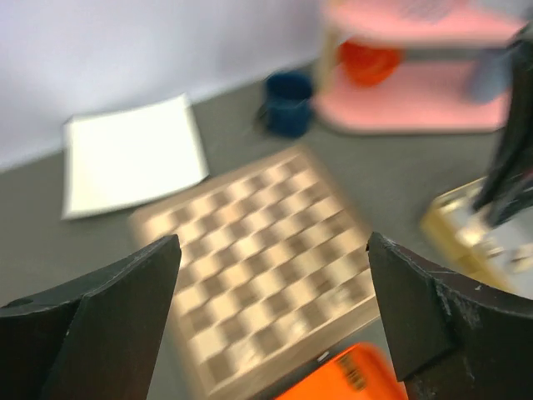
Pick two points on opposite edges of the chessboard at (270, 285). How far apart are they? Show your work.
True size ~ 28.5 cm
Edges: (228, 173), (301, 364)
Size in pixels = sqrt((301 - 228)**2 + (364 - 173)**2) = 204 px
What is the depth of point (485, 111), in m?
0.585
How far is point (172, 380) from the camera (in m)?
0.375
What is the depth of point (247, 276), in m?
0.418
